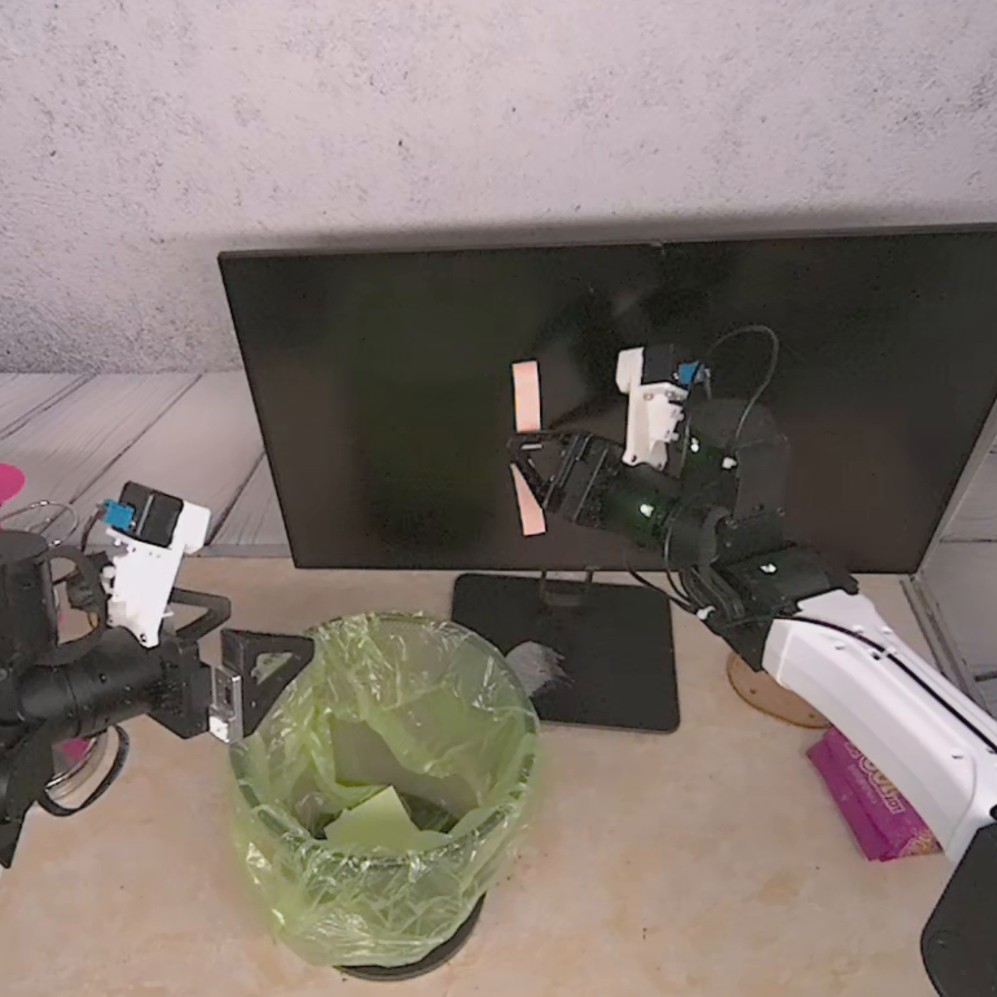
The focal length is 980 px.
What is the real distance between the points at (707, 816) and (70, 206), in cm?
86.9
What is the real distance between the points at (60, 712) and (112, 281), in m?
0.610
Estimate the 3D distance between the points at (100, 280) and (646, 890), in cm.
81.5
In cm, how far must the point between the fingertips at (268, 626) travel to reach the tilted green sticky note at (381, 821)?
30.6
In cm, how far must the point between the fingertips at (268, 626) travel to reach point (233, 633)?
9.6
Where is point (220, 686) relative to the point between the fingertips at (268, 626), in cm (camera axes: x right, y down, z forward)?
-1.7, 3.6, -8.9
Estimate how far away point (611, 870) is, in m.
0.954
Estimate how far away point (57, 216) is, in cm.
94.5
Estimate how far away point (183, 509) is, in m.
0.582
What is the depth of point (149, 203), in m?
0.938
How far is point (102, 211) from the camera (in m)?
0.942
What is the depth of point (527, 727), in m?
0.747
